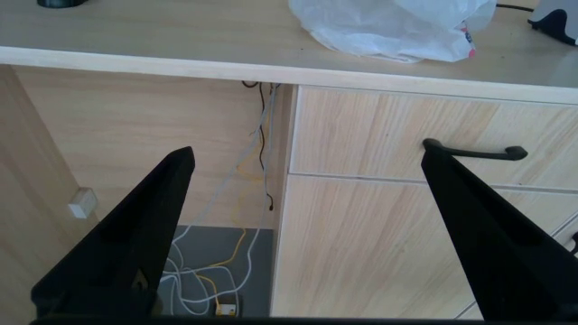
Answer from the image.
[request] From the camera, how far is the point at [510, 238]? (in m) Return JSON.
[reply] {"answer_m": 0.08}
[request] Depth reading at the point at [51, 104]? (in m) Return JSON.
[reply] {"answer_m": 0.86}
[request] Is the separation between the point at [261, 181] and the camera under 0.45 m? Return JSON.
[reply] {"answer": false}
